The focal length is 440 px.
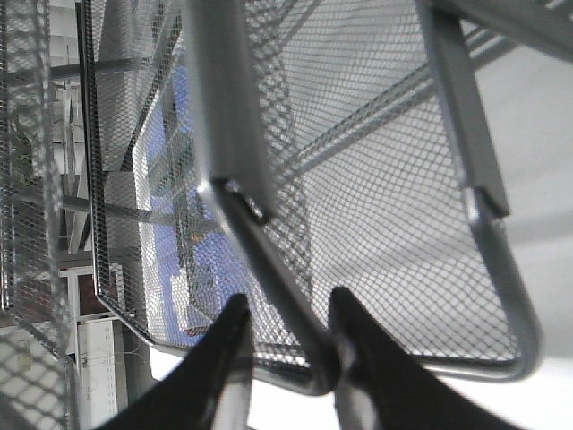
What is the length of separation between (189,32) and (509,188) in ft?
0.51

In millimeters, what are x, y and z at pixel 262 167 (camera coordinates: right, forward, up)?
(-3, 72, 6)

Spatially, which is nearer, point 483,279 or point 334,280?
point 483,279

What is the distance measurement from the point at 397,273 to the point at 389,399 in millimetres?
180

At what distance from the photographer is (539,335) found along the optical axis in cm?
11.1

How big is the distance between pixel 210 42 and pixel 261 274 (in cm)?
4.0

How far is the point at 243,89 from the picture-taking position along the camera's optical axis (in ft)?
0.24

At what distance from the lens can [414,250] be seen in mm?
229

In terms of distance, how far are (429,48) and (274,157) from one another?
5.3cm

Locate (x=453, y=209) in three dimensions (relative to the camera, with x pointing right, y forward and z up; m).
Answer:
(0.077, 0.202, -0.002)

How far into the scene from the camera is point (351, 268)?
27.2cm

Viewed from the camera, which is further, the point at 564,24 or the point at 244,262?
the point at 564,24

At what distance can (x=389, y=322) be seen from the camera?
251 mm

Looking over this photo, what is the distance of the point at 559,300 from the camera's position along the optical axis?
0.17 metres

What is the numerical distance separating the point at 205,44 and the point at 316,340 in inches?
2.20

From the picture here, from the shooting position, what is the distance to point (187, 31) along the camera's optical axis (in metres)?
0.08

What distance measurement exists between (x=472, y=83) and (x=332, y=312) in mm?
63

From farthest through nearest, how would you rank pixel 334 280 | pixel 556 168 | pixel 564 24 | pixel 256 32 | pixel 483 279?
pixel 334 280
pixel 483 279
pixel 556 168
pixel 564 24
pixel 256 32

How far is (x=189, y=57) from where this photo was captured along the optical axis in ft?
0.25

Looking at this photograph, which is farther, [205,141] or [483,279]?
[483,279]

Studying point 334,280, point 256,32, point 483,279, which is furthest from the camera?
point 334,280

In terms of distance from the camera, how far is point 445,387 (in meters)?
0.07

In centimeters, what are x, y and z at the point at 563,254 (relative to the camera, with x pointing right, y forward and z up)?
(10.4, 16.5, -1.9)
